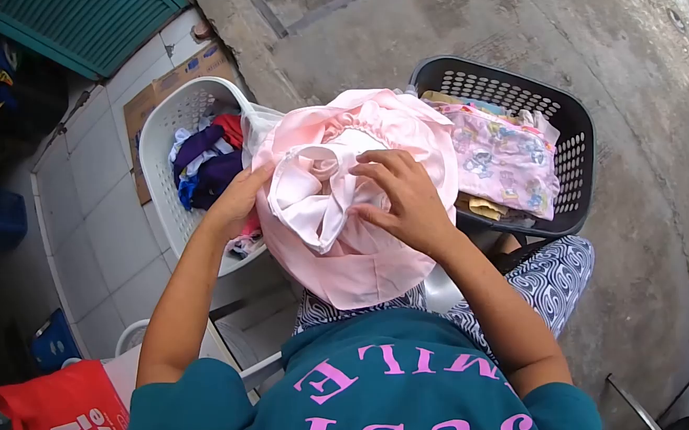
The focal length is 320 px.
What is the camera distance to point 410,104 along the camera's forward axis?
57.2cm

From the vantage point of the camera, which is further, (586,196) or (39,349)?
(39,349)

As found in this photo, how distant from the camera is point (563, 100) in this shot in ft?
1.916

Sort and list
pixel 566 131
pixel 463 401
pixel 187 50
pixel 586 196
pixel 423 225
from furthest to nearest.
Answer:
pixel 187 50 > pixel 566 131 > pixel 586 196 > pixel 423 225 > pixel 463 401

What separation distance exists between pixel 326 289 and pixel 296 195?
0.432 ft

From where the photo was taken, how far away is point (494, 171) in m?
0.626

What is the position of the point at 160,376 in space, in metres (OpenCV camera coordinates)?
(-0.204, 0.188, 0.290)

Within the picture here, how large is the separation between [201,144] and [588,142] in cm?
90.2

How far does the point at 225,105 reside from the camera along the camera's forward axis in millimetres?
780

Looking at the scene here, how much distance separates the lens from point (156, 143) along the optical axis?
2.340 feet

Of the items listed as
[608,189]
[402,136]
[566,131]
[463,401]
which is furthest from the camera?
[608,189]

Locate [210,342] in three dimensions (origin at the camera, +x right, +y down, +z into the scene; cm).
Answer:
(-23.6, 23.4, 51.2)

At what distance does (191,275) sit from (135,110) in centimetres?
121.2

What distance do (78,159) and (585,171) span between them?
194.1cm

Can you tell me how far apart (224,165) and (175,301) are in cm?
48.8

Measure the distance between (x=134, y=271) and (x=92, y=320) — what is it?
392 mm

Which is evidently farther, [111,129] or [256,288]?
[111,129]

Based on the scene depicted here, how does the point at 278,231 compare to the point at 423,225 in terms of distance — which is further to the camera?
the point at 278,231

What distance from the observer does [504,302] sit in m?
0.317

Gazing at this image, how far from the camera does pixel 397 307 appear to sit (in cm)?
46.0

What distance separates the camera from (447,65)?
62.7 cm

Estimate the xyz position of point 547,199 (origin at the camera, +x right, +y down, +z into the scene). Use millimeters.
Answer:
(432, -26, 587)

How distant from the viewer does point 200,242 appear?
1.171 feet
